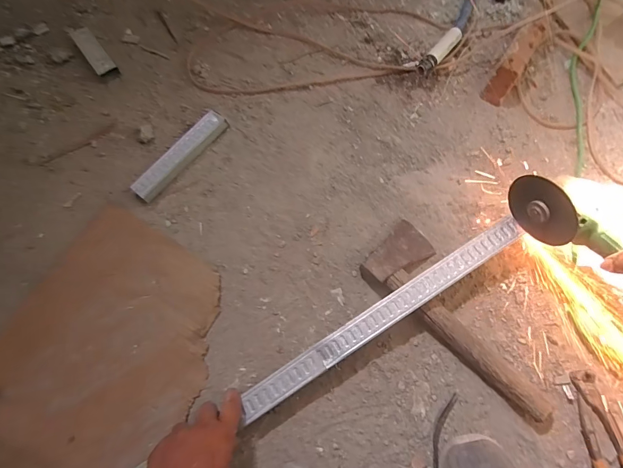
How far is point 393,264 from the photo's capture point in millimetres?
519

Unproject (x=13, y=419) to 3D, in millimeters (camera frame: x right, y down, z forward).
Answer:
(-388, 241, 462)

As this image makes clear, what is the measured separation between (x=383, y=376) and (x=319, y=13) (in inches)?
25.69

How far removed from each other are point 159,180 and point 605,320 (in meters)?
0.67

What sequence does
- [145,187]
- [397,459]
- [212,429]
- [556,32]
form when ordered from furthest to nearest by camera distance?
[556,32], [145,187], [397,459], [212,429]

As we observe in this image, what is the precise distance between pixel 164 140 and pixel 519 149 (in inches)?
23.74

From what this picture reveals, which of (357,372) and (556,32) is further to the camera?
(556,32)

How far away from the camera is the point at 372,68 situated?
0.64 metres

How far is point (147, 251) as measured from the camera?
544mm

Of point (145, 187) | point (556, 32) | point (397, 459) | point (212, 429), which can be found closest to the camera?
point (212, 429)

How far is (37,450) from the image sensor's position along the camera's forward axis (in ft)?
1.49

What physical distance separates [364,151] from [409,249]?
184 millimetres

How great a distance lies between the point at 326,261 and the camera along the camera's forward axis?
0.55 metres

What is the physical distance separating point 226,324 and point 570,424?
1.607ft

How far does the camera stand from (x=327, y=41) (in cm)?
66.3

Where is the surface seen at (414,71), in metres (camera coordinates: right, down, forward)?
(0.183, -0.290, 0.636)

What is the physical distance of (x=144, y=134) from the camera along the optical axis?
23.21 inches

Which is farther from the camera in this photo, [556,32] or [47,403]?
[556,32]

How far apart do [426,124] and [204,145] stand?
0.38 m

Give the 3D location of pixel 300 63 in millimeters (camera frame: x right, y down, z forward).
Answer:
(-20, -312, 651)

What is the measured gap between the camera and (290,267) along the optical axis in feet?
1.78

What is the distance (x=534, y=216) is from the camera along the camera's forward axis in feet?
1.51
